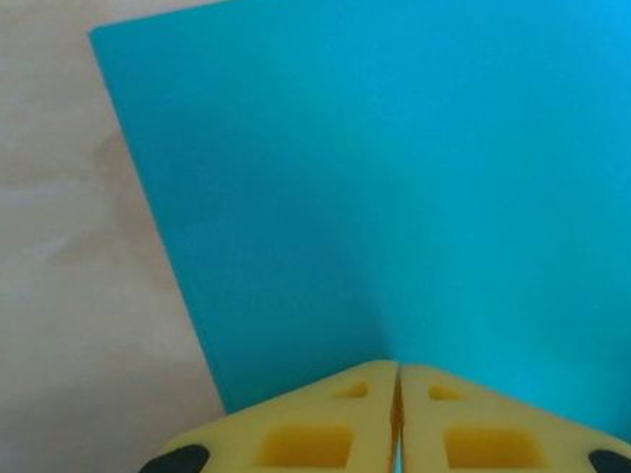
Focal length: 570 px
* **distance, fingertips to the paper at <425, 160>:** 3.9 cm
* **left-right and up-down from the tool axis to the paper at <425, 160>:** right by 0.4 cm and up by 3.8 cm
